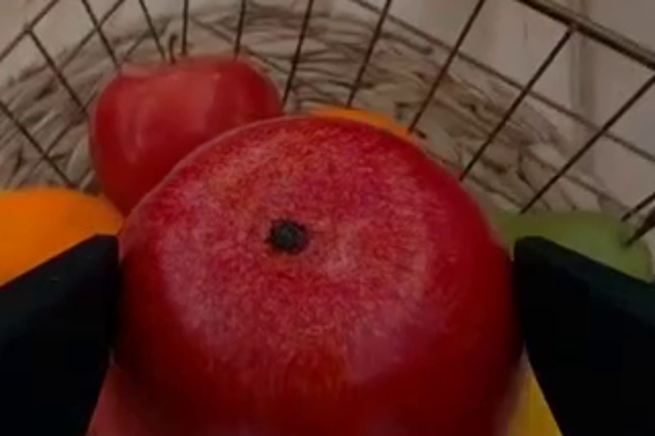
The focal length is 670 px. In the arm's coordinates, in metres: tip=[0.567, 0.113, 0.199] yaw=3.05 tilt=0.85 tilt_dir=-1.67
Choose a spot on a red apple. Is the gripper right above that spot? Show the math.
Red apple: pixel (310, 320)
Where the gripper would land: (327, 273)
Offset right in the image ≈ -0.004 m
Offset up in the image ≈ -0.012 m
Image right, in the arm's axes = (cos(yaw), sin(yaw)) = (cos(3.05), sin(3.05)) = (-0.996, 0.091)
Image up, in the arm's axes = (-sin(yaw), cos(yaw)) = (-0.091, -0.996)
Move = offset right × image right + offset up × image up = -0.004 × (-0.996, 0.091) + (-0.012) × (-0.091, -0.996) = (0.005, 0.012) m
Target = tip + move = (0.567, 0.113) + (0.005, 0.012) = (0.572, 0.125) m
Distance to move = √(0.005² + 0.012²) = 0.013 m
Lined up (within 0.02 m)? 0.013 < 0.02, so yes
